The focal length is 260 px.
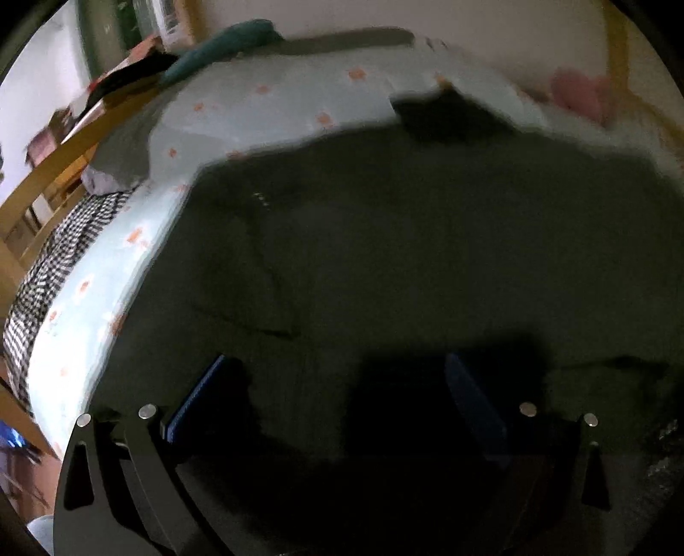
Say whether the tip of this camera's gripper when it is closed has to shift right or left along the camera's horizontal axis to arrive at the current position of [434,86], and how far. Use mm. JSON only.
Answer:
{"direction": "right", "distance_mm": 147}

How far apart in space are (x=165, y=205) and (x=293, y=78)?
0.878 ft

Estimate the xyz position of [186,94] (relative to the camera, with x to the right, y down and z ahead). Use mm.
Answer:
(-281, -363, 322)

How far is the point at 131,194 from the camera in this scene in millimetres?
339

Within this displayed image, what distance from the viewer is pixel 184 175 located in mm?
333

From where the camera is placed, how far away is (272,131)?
31.0cm

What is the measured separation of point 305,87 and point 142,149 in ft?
1.074

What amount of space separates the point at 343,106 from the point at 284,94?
9.4cm

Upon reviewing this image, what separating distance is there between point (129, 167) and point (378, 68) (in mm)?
479

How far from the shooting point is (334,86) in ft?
0.949

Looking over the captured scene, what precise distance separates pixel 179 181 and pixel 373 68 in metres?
0.350

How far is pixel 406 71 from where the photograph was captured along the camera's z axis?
283 millimetres

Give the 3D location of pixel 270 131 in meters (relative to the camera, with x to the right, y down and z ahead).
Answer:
(-0.092, -0.220, 0.310)

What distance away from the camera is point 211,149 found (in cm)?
32.5

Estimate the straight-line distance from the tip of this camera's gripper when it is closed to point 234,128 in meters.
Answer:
0.366

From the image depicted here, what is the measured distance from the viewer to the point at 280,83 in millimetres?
297

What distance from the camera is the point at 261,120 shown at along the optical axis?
0.309 m

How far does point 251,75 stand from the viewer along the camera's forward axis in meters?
0.305

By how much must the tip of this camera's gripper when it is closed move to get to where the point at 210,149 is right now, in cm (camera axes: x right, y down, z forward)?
(-19.2, -24.7, 19.4)

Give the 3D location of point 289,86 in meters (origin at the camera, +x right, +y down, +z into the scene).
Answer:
(-0.069, -0.299, 0.296)
